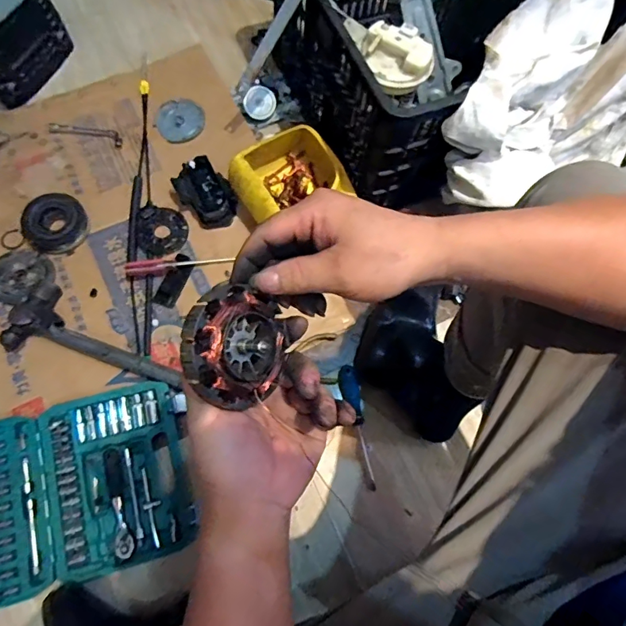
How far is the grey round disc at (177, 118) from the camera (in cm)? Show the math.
Endpoints: (154, 121), (205, 121)
Real size ≈ 10.3 cm
Size in pixels = 205 − 154 = 51 px
Focal length ≈ 460 px
Distance from the camera = focal length × real size / size in pixels = 460 × 10.3 / 51 = 92.9 cm
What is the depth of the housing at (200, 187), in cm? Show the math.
Endpoints: (182, 164), (232, 222)
Real size ≈ 14.0 cm
Size in pixels = √((232 − 182)² + (222 − 164)²) = 77 px
Distance from the camera = focal length × real size / size in pixels = 460 × 14.0 / 77 = 83.6 cm
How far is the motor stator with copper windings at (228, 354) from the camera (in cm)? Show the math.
Endpoints: (228, 282), (229, 411)
Real size ≈ 8.3 cm
Size in pixels = √((229 − 228)² + (411 − 282)²) = 129 px
Distance from the camera = focal length × real size / size in pixels = 460 × 8.3 / 129 = 29.6 cm
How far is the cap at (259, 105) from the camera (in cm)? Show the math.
Endpoints: (260, 84), (260, 122)
Real size ≈ 7.6 cm
Size in pixels = 122 − 84 = 38 px
Distance from the camera = focal length × real size / size in pixels = 460 × 7.6 / 38 = 92.0 cm
